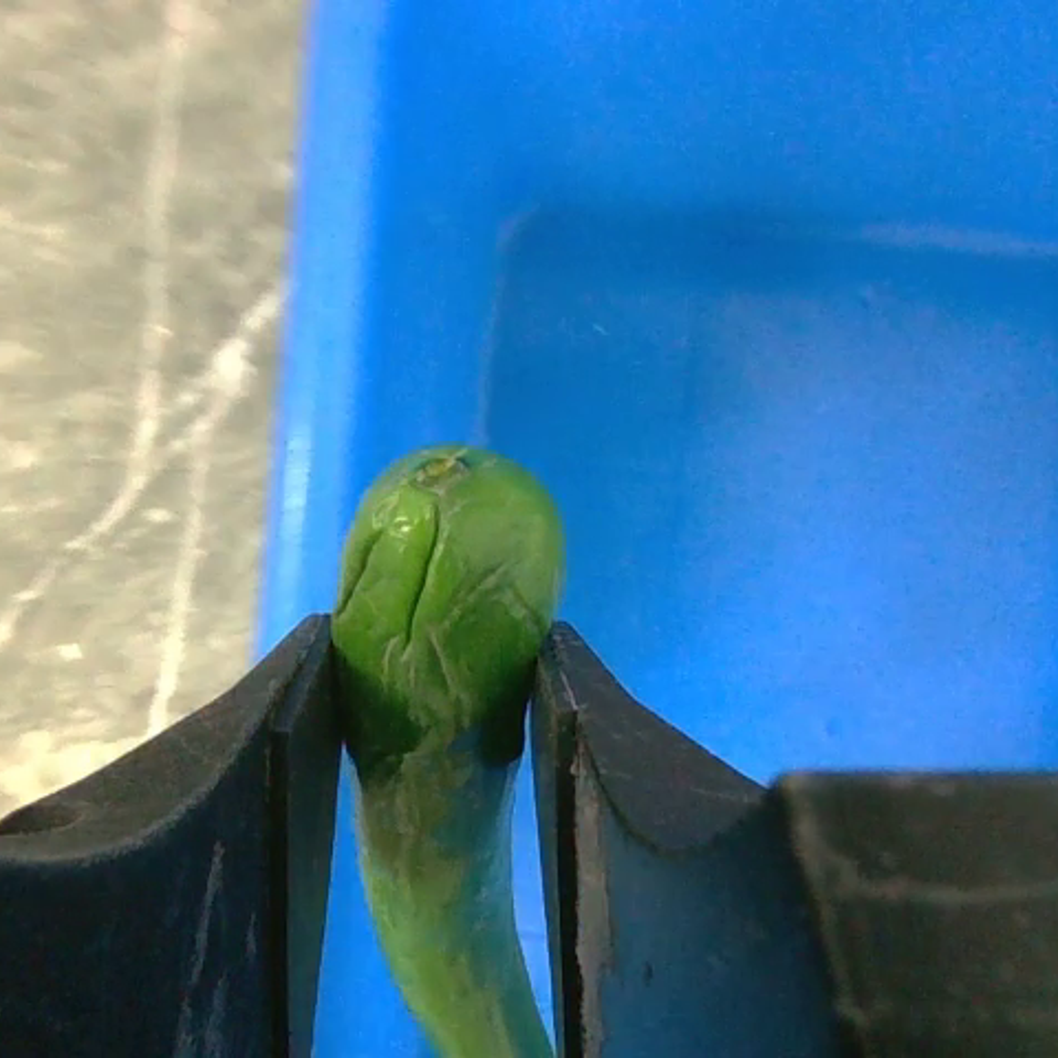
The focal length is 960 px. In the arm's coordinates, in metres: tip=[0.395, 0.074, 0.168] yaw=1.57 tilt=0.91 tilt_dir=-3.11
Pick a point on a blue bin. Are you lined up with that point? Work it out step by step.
Blue bin: pixel (898, 285)
Going straight down, the gripper lands at: (441, 644)
Error right in the picture ≈ 0.133 m
Error up in the picture ≈ 0.101 m
Picture right, in the arm's axes = (cos(yaw), sin(yaw)) = (cos(1.57), sin(1.57)) = (0.001, 1.000)
Picture up, in the arm's axes = (-sin(yaw), cos(yaw)) = (-1.000, 0.001)
Move = error right * picture right + error up * picture up = 0.133 * (0.001, 1.000) + 0.101 * (-1.000, 0.001) = (-0.101, 0.133) m
Target = tip + move = (0.395, 0.074) + (-0.101, 0.133) = (0.294, 0.207) m
Length of the move = sqrt((-0.101)^2 + 0.133^2) = 0.167 m
Lined up (within 0.02 m)? 0.167 >= 0.02, so no
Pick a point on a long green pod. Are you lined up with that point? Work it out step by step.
Long green pod: pixel (450, 578)
Going straight down, the gripper lands at: (441, 644)
Error right in the picture ≈ 0.003 m
Error up in the picture ≈ 0.010 m
Picture right, in the arm's axes = (cos(yaw), sin(yaw)) = (cos(1.57), sin(1.57)) = (0.001, 1.000)
Picture up, in the arm's axes = (-sin(yaw), cos(yaw)) = (-1.000, 0.001)
Move = error right * picture right + error up * picture up = 0.003 * (0.001, 1.000) + 0.010 * (-1.000, 0.001) = (-0.010, 0.003) m
Target = tip + move = (0.395, 0.074) + (-0.010, 0.003) = (0.385, 0.077) m
Length of the move = sqrt((-0.010)^2 + 0.003^2) = 0.010 m
Lined up (within 0.02 m)? 0.010 < 0.02, so yes
